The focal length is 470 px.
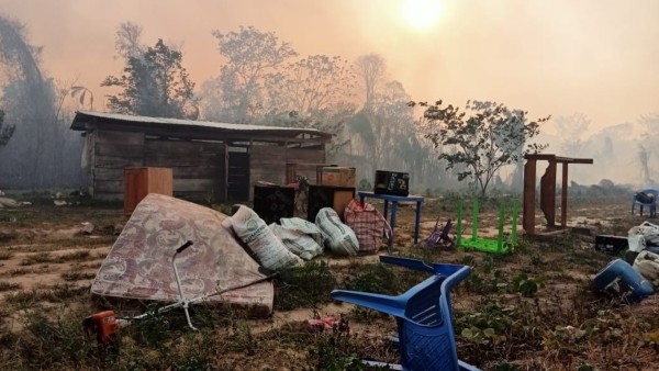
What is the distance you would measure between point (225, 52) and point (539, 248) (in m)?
36.1

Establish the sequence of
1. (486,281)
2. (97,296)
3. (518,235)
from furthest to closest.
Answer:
(518,235)
(486,281)
(97,296)

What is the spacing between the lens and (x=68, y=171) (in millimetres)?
20984

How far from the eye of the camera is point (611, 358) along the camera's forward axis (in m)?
2.92

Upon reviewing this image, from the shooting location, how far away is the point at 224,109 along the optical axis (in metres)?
40.2

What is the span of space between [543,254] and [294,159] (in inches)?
421

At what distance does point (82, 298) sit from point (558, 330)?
408 centimetres

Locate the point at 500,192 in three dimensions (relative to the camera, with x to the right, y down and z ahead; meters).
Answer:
(9.89, 0.41, 27.22)

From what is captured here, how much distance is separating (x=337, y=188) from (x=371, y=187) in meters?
16.2

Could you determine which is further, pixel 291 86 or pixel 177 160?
pixel 291 86

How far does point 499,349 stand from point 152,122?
1280 centimetres

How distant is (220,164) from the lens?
15656mm

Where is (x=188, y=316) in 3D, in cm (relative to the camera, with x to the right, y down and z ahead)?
(-106, 98, 352)

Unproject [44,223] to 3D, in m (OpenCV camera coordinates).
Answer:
(-5.78, 0.77, 9.54)

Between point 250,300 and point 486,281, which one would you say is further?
point 486,281

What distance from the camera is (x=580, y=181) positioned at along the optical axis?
65.8 m

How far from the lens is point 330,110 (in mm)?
37812

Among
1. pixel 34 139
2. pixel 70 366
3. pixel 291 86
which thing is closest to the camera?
pixel 70 366

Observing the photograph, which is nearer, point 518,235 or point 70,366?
point 70,366

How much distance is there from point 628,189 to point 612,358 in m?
42.2

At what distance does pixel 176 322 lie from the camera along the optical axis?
3695 millimetres

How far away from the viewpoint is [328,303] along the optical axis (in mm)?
4570

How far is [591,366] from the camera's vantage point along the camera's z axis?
267 cm
